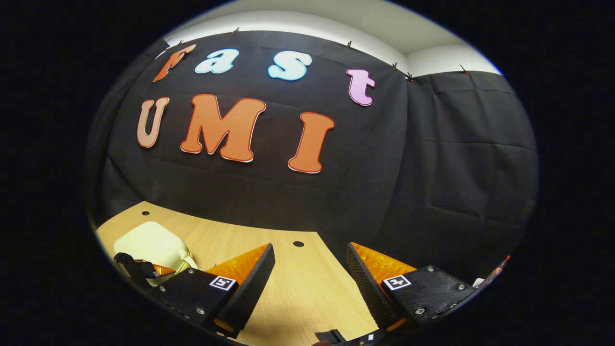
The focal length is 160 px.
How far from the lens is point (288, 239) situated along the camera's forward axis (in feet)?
2.25

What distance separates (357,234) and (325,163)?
1.835ft

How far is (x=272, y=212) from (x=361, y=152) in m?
0.56

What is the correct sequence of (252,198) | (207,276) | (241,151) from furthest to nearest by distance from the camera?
(252,198) > (241,151) > (207,276)

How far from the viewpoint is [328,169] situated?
0.73 meters

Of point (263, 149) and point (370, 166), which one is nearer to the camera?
point (263, 149)

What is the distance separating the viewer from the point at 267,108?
586 millimetres

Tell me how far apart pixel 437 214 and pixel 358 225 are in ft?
1.59

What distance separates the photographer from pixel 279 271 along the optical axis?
44.8 centimetres

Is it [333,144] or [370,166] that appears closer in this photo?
[333,144]

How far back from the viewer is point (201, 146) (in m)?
0.54

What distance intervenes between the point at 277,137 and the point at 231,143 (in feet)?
0.67

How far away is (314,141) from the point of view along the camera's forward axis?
0.68m

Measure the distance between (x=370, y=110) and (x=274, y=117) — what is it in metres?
0.50

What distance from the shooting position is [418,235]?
63.3 cm

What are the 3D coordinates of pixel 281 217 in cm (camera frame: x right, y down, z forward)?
(-13.8, 22.4, 74.1)

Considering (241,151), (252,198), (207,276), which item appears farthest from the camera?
(252,198)

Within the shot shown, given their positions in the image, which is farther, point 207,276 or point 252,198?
point 252,198

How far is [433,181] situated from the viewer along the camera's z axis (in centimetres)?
60.4

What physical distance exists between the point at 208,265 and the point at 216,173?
1.427 feet

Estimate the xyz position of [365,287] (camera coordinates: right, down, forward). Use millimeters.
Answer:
(40, 88, 78)

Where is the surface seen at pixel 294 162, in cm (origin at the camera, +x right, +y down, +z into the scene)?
(-6.5, -7.7, 68.1)

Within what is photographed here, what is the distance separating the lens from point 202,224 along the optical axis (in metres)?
0.59
